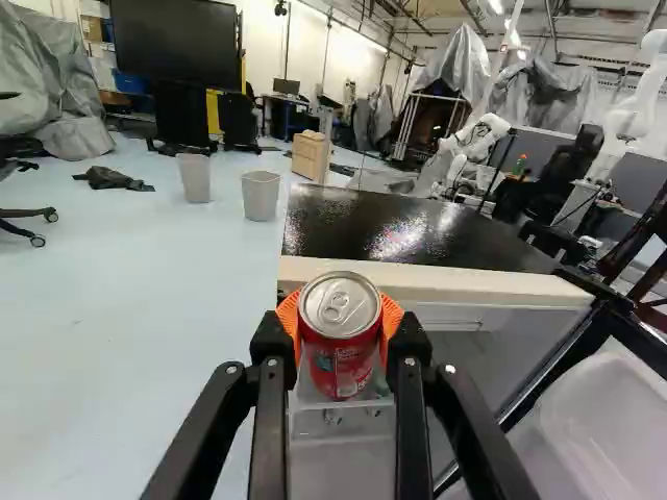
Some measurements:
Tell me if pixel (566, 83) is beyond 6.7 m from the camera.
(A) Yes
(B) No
B
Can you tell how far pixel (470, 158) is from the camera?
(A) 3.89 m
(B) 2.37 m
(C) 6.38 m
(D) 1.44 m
B
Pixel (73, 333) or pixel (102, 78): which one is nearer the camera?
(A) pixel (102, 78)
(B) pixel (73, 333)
B
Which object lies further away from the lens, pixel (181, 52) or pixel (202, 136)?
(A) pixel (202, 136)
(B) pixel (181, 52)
A
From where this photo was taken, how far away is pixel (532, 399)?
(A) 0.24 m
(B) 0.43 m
B
